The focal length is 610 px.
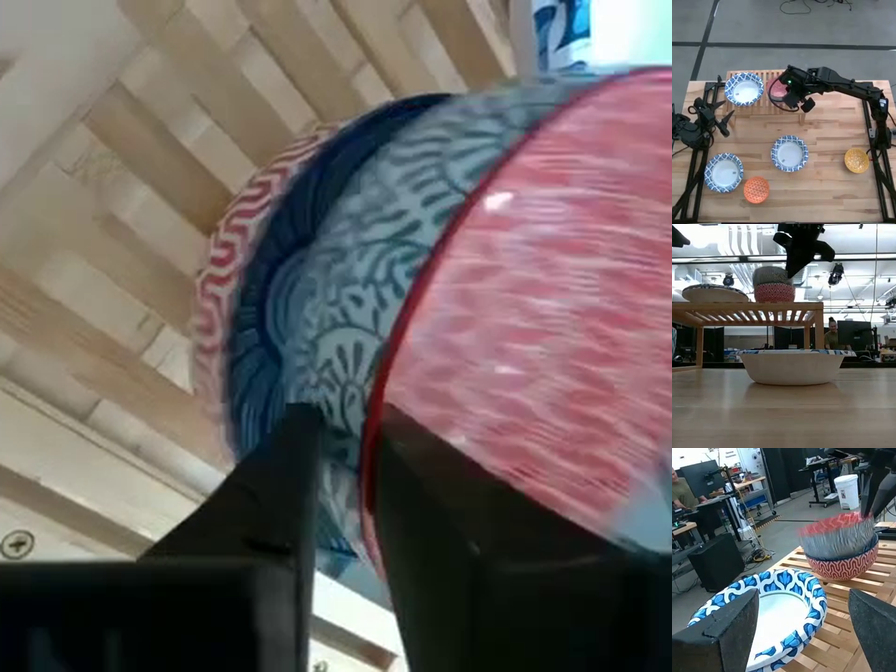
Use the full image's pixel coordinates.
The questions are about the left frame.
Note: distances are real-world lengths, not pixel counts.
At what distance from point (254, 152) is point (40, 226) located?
6.5 centimetres

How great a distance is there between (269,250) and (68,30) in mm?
242

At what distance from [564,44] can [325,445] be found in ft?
0.463

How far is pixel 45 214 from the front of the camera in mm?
150

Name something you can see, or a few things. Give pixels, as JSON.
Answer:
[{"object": "small bowl", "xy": [546, 280]}]

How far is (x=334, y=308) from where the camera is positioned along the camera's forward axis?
11.1 centimetres

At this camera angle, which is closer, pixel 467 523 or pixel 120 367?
pixel 467 523

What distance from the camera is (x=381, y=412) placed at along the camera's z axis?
9.8 centimetres

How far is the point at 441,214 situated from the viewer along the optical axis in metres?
0.105

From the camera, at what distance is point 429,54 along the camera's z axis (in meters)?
0.210

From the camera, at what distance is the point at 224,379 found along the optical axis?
12.1cm

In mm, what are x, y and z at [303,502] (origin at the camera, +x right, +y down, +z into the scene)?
(-4, 20, 72)

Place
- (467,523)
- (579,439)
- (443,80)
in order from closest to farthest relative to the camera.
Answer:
(467,523) < (579,439) < (443,80)

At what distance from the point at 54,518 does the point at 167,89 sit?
0.124 metres

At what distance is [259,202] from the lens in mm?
126

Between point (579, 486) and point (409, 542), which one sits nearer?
point (409, 542)

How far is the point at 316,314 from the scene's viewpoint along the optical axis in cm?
11.5

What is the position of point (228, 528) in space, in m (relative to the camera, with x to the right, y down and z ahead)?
(-0.011, 0.020, 0.063)
